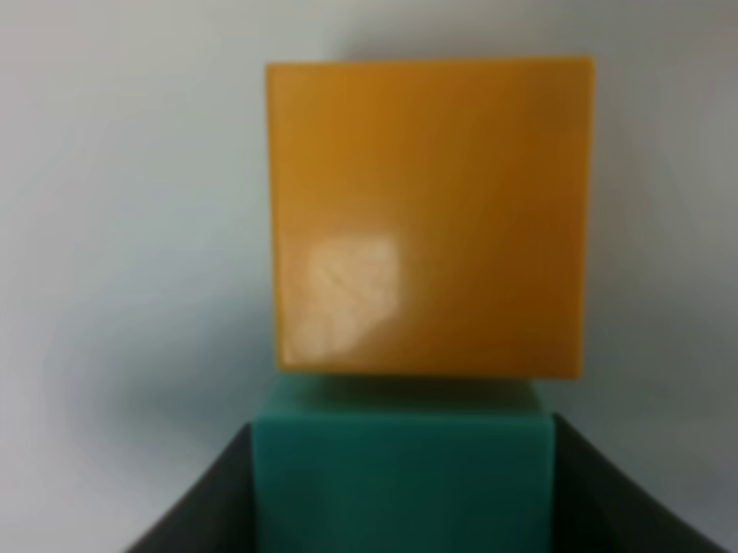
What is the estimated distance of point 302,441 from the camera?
103 mm

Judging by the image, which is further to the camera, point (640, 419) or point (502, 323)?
point (640, 419)

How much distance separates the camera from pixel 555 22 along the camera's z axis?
0.12 metres

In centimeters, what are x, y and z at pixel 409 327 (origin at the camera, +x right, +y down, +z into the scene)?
(0.6, 0.7, 9.8)

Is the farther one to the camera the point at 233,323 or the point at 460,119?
the point at 233,323

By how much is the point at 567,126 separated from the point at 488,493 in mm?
53

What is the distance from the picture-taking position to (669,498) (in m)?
0.12

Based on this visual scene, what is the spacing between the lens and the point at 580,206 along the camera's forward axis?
0.305 feet

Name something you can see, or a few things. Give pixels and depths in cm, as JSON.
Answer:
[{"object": "teal cube", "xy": [403, 485], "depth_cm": 10.3}, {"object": "orange cube", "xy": [429, 212], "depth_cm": 9.6}]

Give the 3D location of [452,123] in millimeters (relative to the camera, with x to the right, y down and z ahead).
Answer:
(12, -21, 94)

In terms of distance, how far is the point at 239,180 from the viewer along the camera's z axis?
12.9cm

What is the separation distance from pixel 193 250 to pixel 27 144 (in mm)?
37

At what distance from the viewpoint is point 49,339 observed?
0.14 meters

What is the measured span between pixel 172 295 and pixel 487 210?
0.07 m

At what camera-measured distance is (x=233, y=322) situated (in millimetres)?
133

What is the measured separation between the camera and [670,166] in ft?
0.39

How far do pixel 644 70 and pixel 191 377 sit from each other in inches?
3.87
